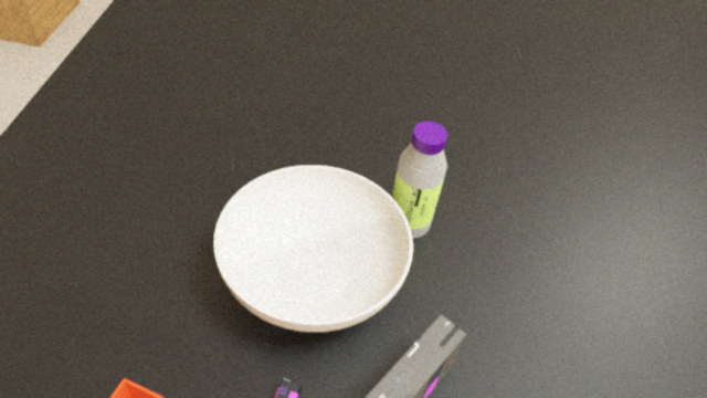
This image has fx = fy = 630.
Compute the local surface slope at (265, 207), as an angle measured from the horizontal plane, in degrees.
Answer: About 50 deg.
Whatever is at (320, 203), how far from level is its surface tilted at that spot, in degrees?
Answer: About 42 deg.
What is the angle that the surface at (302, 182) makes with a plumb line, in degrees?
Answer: About 23 deg.
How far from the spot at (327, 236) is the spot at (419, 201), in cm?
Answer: About 9.8cm.
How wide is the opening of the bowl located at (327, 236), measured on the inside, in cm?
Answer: About 16.9cm.
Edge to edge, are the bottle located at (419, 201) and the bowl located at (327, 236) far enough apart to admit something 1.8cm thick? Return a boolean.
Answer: False
